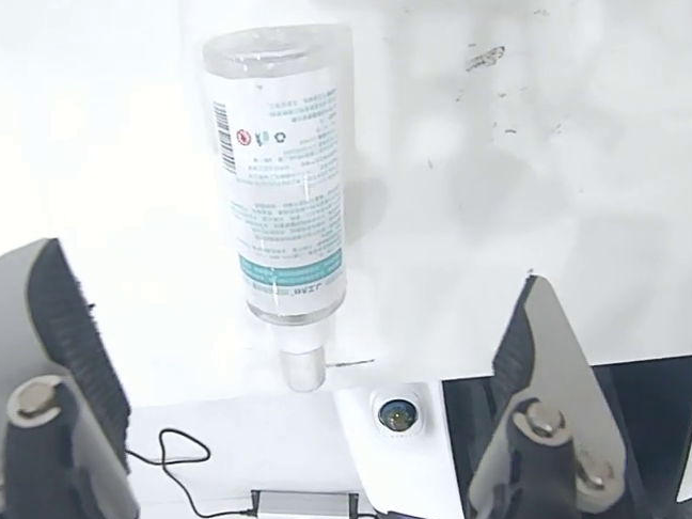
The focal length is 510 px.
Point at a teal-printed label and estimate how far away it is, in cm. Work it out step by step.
Position in the image: (303, 274)
Edge pixels: (243, 273), (340, 267)
Size in pixels = sqrt((340 - 243)^2 + (273 - 267)^2) = 97 px
True size: about 3.3 cm
Distance from the camera = focal length * true size / size in pixels = 510 * 3.3 / 97 = 17.4 cm
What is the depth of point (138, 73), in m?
0.17
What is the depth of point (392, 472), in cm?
73.0
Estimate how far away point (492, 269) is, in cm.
21.2
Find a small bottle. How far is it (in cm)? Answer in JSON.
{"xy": [270, 82], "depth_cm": 13.6}
